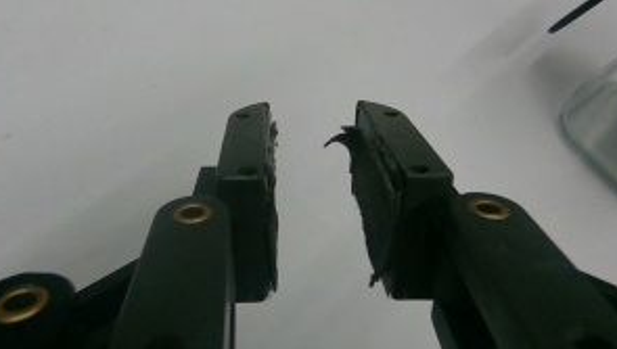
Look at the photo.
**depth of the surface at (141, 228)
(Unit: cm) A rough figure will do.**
15 cm.

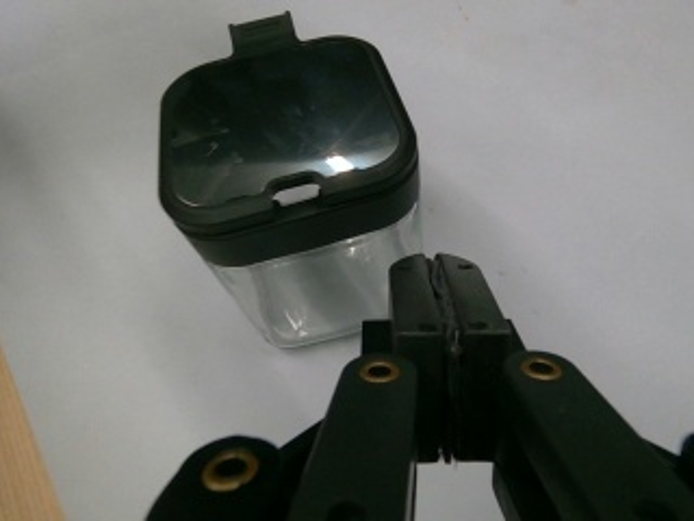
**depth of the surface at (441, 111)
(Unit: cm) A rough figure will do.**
26 cm.

